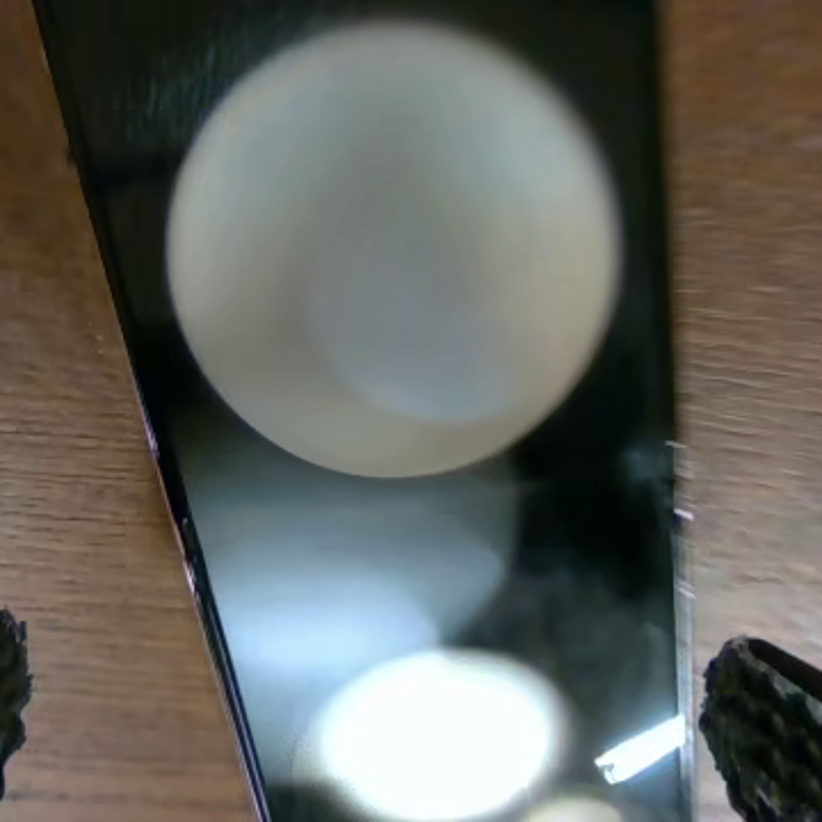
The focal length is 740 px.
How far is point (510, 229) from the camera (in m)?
0.10
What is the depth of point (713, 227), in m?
0.10
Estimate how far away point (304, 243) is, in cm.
9.9
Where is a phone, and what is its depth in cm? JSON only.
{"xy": [416, 560], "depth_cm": 11.2}
